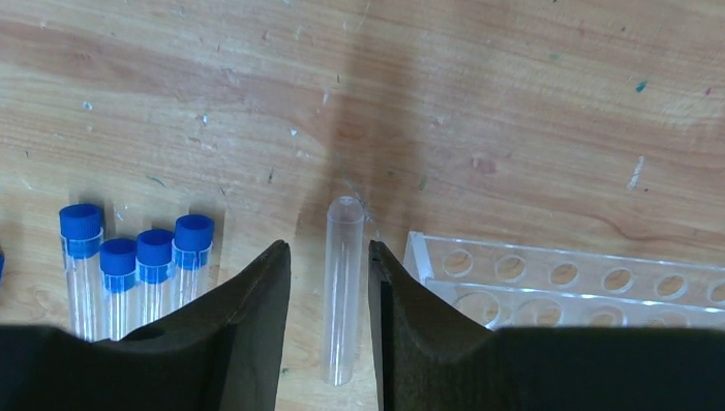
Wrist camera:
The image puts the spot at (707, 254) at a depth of 16 centimetres.
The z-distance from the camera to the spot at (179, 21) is 13 centimetres.
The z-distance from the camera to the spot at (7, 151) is 15 centimetres.
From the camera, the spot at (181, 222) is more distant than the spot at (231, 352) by 8 centimetres.
